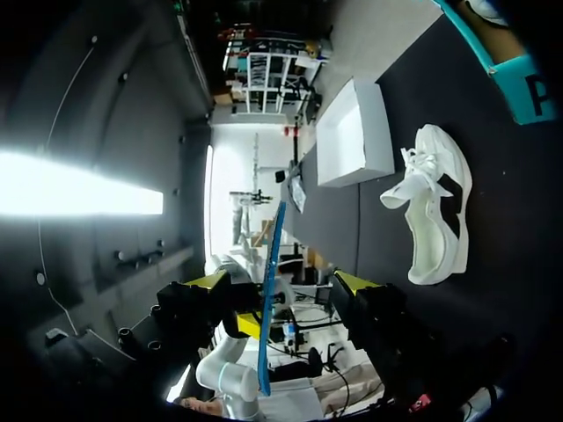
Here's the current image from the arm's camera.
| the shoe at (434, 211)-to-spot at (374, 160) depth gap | 0.7 feet |
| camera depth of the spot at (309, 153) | 4.2 feet |
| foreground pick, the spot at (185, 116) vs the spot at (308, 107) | the spot at (308, 107) |
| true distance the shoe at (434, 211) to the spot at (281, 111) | 17.4 feet |
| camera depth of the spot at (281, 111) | 15.6 feet |
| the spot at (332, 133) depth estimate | 2.5 feet |
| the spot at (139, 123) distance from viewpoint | 7.6 feet |
